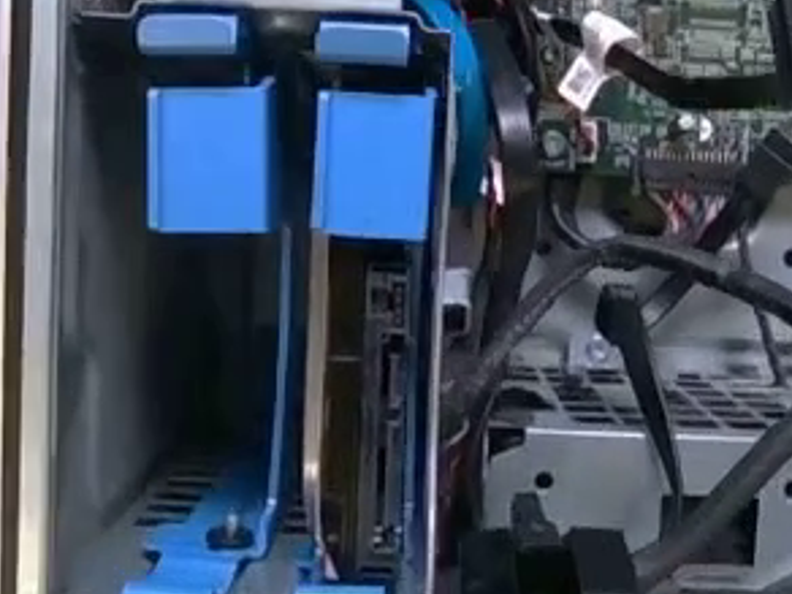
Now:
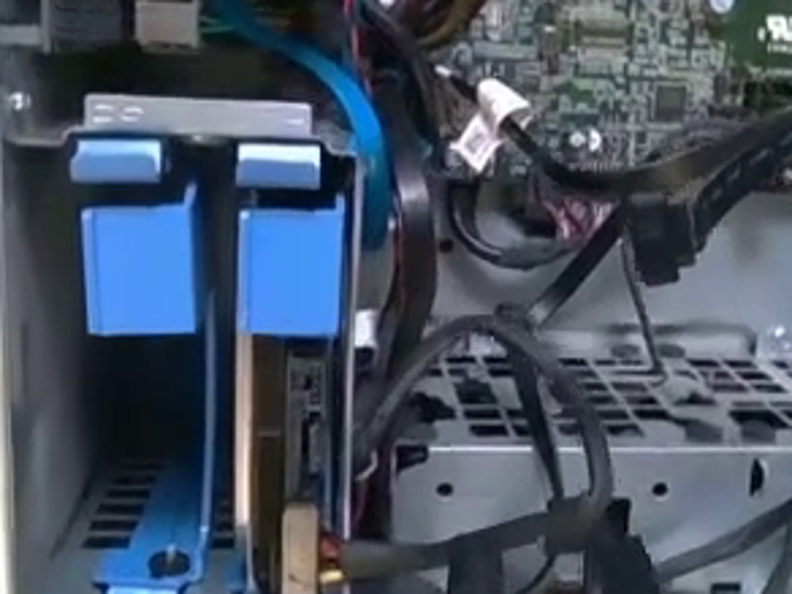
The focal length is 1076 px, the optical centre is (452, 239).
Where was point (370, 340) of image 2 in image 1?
[463, 298]
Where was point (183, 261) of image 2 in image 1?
[255, 153]
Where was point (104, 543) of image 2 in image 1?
[161, 522]
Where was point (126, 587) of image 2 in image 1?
[179, 556]
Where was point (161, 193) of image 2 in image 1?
[235, 73]
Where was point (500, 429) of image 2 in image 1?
[607, 420]
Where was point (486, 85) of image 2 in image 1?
[592, 18]
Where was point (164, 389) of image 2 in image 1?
[247, 388]
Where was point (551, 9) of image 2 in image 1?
out of view
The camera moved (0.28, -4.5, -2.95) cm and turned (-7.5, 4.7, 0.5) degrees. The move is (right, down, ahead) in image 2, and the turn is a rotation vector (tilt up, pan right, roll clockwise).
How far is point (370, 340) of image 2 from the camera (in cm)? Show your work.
In image 1: (463, 298)
Lens distortion: small
With the camera's turn undone = (463, 298) rotated by (7.5, -4.7, -0.5) degrees = (374, 157)
Parallax in y = 157 − 340 = -183 px
Pixels from centre = 157 − 239 = -82 px
Depth = (focal length × move down − pixels from centre × move ahead) / parallax = (1076 × (-4.5) − (-82) × (-2.95)) / (-183) = (-4842 − 241.9) / (-183) = -5083.9 / (-183) = 27.8 cm
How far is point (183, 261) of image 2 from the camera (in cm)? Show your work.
In image 1: (255, 153)
Lens distortion: small
With the camera's turn undone = (255, 153) rotated by (7.5, -4.7, -0.5) degrees = (156, 8)
Parallax in y = 8 − 261 = -253 px
Pixels from centre = 8 − 239 = -231 px
Depth = (focal length × move down − pixels from centre × move ahead) / parallax = (1076 × (-4.5) − (-231) × (-2.95)) / (-253) = (-4842 − 681.45) / (-253) = -5523.45 / (-253) = 21.8 cm
